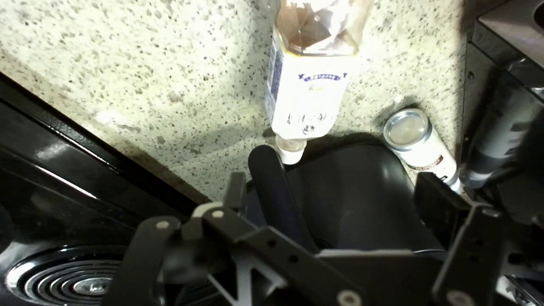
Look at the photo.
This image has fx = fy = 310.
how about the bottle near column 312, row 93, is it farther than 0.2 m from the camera yep
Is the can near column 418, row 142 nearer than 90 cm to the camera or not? yep
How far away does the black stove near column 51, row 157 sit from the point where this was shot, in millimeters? 256
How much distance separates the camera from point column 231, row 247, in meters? 0.097
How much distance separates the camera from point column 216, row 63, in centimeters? 27.3
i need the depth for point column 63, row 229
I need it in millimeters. 315
